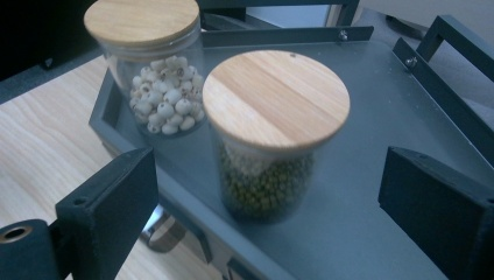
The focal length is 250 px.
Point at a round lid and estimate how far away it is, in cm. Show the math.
Position in the image: (126, 22)
Opposite edges: (85, 23), (195, 23)
Apparent size = 195 - 85 = 110 px
Real size ≈ 5.6 cm
Depth = focal length · real size / apparent size = 250 · 5.6 / 110 = 12.7 cm
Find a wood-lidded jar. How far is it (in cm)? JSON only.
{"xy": [276, 98], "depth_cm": 10.8}
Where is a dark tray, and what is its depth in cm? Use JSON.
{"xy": [340, 242], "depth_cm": 14.0}
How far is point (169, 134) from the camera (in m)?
0.180
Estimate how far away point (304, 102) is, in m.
0.106
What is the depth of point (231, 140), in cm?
9.8
